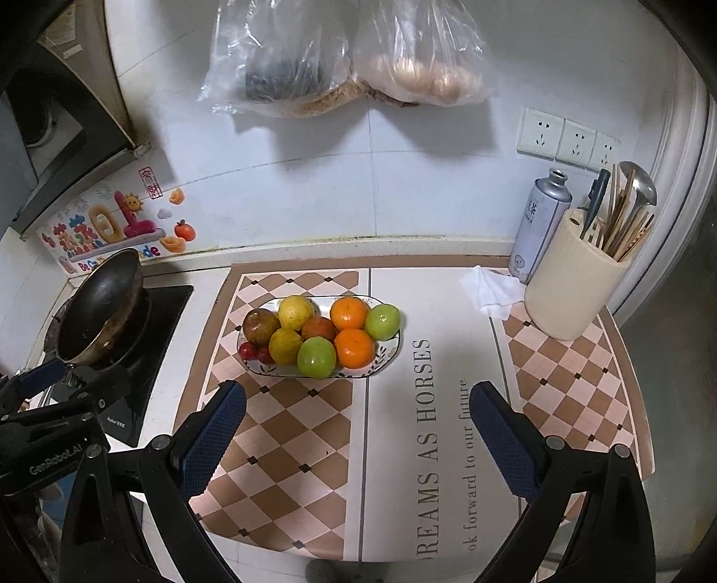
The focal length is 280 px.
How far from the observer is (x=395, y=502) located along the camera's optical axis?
0.294 metres

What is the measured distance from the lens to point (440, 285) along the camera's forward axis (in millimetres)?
519

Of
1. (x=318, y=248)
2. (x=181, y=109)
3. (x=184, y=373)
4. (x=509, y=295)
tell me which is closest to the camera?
(x=181, y=109)

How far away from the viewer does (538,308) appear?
42.2 centimetres

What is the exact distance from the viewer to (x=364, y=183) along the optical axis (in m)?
0.461

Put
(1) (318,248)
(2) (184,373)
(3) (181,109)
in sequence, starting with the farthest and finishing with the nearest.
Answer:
(1) (318,248) → (2) (184,373) → (3) (181,109)

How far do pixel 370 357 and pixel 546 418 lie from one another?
302mm

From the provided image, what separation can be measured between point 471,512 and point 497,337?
0.948ft

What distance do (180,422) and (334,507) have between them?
0.957 ft

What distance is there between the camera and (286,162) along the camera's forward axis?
42.4 centimetres

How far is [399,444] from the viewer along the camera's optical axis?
0.346 metres

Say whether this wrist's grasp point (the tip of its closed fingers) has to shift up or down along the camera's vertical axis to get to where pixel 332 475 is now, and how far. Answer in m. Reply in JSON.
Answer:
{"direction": "down", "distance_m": 0.195}

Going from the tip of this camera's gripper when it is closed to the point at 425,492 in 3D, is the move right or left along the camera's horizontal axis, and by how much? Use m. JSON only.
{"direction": "right", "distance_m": 0.088}

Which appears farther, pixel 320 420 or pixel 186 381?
pixel 186 381

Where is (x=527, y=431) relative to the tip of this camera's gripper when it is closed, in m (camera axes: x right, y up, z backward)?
(0.055, -0.006, 0.056)

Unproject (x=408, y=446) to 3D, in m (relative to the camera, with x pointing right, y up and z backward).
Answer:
(0.068, -0.195, -0.343)

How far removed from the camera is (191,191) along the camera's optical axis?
0.456 meters

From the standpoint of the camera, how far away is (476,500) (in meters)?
0.280

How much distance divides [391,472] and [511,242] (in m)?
0.505

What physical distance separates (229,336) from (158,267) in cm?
36.0

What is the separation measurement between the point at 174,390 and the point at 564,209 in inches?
29.88

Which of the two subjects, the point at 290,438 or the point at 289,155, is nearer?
the point at 290,438

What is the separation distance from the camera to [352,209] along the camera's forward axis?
1.656ft

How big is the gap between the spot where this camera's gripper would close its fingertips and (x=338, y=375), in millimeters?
280

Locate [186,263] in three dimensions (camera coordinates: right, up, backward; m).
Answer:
(-0.434, 0.104, -0.598)

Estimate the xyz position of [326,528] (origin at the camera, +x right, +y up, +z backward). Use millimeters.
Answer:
(-43, -293, -275)
